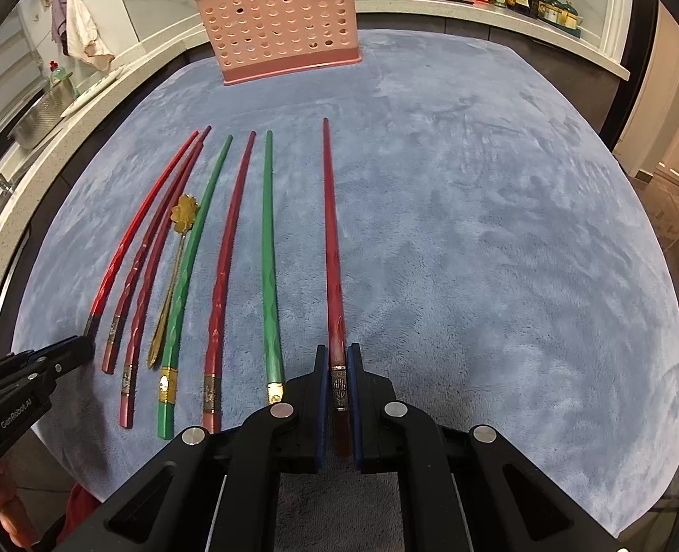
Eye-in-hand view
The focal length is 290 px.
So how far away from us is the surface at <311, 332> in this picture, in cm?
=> Depth: 13.5 centimeters.
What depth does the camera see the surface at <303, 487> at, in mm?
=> 99 millimeters, roughly.
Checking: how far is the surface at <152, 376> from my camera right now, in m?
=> Approximately 0.131 meters.
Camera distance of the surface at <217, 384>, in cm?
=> Roughly 12.4 centimeters.
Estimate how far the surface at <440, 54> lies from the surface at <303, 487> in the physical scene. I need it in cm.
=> Approximately 47.4 centimeters.
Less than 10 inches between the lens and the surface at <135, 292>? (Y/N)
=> Y
